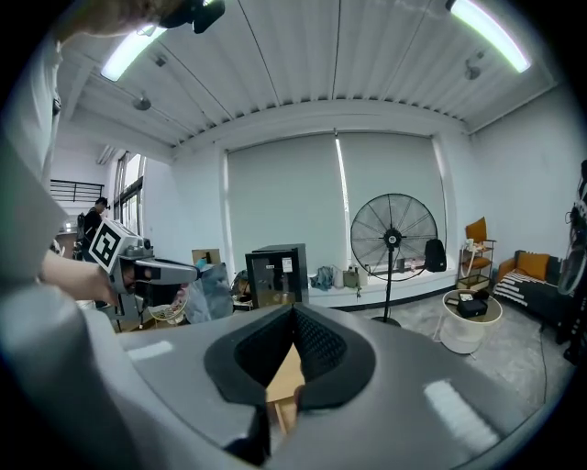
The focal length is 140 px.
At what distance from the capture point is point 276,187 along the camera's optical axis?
1.867 m

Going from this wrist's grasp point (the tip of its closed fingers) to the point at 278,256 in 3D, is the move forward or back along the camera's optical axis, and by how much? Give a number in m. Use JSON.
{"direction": "forward", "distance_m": 0.855}

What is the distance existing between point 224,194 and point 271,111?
53.41 inches

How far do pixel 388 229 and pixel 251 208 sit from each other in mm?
1704

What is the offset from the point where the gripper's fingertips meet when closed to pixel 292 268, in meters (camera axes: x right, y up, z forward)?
(-0.009, -0.195, 0.856)

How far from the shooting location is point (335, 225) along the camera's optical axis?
5.982 ft

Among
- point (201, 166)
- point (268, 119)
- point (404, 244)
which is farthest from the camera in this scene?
point (201, 166)

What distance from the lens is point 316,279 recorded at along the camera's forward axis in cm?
174.3

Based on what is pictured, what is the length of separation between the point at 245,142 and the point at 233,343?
7.842 feet

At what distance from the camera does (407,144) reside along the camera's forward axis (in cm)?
155.1

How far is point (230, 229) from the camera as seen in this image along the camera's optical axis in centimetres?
199.3

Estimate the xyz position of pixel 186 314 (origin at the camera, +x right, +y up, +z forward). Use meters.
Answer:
(-1.446, -1.087, 1.425)

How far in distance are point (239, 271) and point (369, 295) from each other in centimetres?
188.8

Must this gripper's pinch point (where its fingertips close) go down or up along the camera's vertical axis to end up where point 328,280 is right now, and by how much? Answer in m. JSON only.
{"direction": "down", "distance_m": 0.551}

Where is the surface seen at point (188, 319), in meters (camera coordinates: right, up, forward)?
(-1.440, -1.176, 1.430)

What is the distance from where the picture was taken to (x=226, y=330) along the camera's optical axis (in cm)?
6.6

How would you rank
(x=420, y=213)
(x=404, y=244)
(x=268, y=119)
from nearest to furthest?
(x=420, y=213), (x=404, y=244), (x=268, y=119)

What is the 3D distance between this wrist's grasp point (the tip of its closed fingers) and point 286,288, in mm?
950

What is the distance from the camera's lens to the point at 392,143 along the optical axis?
1.595m

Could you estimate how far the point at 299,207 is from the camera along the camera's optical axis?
1.851 m

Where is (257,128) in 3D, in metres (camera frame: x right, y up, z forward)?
(-0.514, 1.459, 1.615)

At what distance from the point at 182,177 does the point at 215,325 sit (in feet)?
9.072

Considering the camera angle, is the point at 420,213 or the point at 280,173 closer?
the point at 420,213

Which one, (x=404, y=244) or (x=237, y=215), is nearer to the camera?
(x=404, y=244)

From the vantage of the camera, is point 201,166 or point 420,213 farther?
point 201,166

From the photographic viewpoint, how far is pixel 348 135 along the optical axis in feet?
5.528

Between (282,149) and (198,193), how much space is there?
1.435 metres
